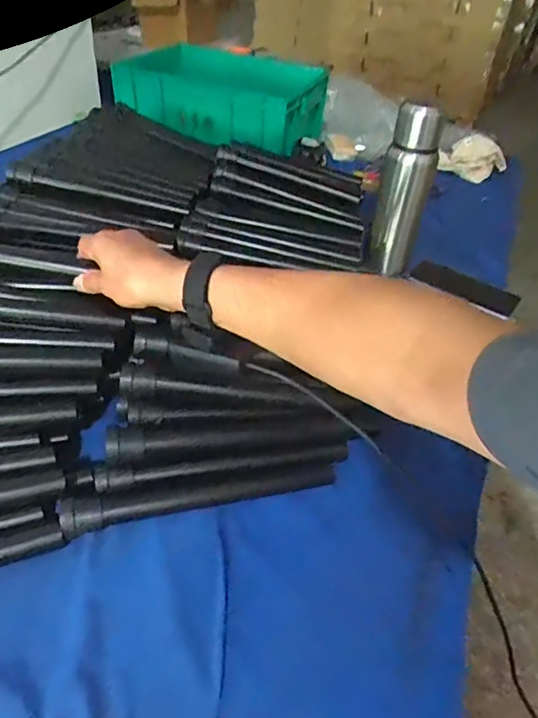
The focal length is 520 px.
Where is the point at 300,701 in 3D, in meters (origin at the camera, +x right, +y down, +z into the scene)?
(0.024, 0.263, 0.400)

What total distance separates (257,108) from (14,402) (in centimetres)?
80.1

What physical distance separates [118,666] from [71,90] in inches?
58.86

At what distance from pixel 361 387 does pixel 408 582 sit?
0.726ft

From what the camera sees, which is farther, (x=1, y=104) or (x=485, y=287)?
(x=1, y=104)

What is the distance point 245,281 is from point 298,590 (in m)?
0.272

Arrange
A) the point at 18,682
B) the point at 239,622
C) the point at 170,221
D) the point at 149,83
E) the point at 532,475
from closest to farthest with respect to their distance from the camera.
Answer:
the point at 532,475 → the point at 18,682 → the point at 239,622 → the point at 170,221 → the point at 149,83

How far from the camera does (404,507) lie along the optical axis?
49.6 centimetres

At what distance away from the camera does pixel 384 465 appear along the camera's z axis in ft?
1.661

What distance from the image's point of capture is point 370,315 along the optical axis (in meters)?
0.336

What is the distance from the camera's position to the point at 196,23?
72.45 inches

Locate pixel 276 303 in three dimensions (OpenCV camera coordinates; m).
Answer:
(0.006, -0.040, 0.381)

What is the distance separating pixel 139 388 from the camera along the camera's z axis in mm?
500

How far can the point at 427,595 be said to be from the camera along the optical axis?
46.3 cm

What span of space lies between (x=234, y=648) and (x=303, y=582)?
8.8 centimetres

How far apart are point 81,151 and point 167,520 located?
0.651 m

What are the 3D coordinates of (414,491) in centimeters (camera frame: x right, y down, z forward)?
(13.9, 12.7, 49.8)

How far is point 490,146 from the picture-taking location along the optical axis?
1.141m

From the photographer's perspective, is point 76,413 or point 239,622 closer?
point 239,622

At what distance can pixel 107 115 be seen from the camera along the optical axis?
3.102ft

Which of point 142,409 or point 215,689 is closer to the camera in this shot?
point 215,689

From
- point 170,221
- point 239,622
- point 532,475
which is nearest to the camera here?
point 532,475

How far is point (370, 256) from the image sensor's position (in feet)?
2.794
